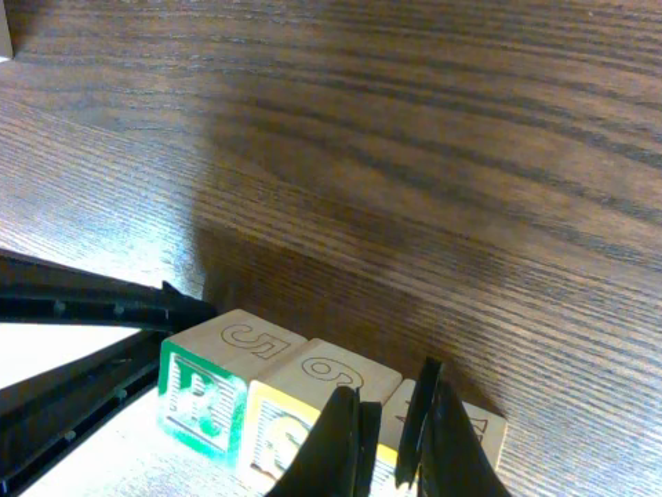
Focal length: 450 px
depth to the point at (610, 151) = 94 millimeters
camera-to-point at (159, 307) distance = 133 millimeters
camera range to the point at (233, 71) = 137 millimeters
